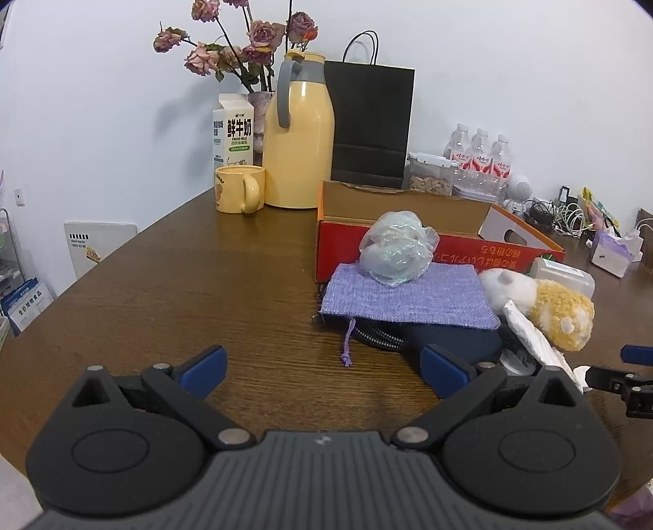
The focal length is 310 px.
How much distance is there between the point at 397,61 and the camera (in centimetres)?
63.7

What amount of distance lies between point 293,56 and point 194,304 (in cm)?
47.7

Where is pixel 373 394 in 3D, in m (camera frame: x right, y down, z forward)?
(0.035, 0.087, 0.204)

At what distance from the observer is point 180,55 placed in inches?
25.38

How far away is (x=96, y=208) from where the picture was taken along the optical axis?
0.875 metres

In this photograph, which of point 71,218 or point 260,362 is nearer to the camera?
point 260,362

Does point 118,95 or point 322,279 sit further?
point 118,95

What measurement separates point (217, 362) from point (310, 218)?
1.423 feet

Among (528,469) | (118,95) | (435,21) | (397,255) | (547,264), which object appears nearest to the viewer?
(528,469)

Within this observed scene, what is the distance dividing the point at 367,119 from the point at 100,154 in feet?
2.911

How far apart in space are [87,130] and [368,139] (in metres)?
0.959

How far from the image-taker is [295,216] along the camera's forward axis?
1.782ft

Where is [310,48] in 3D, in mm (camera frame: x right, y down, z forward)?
(-37, -582, 636)

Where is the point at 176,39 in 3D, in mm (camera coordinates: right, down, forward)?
(-337, -532, 480)

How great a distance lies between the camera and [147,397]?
0.261 ft

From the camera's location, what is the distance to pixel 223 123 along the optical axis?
0.572 metres

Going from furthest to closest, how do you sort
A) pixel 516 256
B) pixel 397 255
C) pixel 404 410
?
1. pixel 516 256
2. pixel 397 255
3. pixel 404 410

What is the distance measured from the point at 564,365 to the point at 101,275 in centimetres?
51.1

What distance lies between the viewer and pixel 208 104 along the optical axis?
719 millimetres

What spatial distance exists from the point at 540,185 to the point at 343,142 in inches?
24.71

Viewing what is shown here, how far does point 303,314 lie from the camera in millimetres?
284

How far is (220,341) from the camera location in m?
0.240

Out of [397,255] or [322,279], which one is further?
[322,279]
